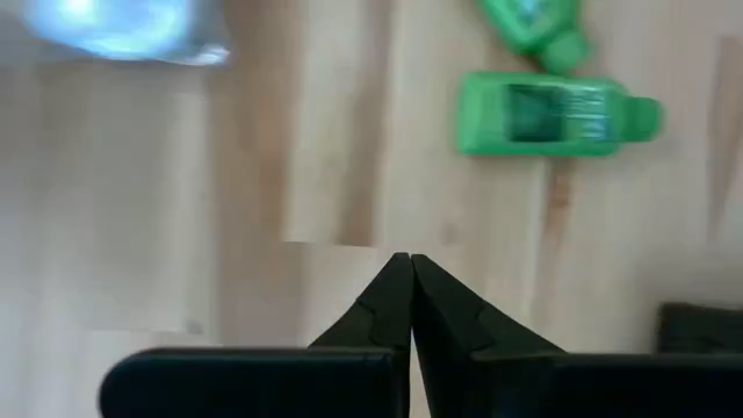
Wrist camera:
Input: Hey, how wide's the green bottle at (x=527, y=114) in metres? Leave out the unit.
Output: 0.036
